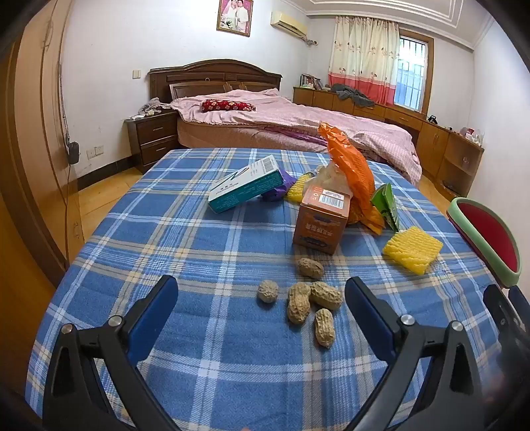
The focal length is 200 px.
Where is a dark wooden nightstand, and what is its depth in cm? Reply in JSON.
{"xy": [153, 137], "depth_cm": 148.4}
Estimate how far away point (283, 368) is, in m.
0.105
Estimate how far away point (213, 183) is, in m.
0.302
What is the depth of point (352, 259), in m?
0.187
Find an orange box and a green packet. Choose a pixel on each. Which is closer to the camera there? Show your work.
Orange box: at (324, 210), depth ≈ 16.9 cm
Green packet: at (383, 201), depth ≈ 21.3 cm
Comparison: 16.9 < 21.3
Answer: orange box
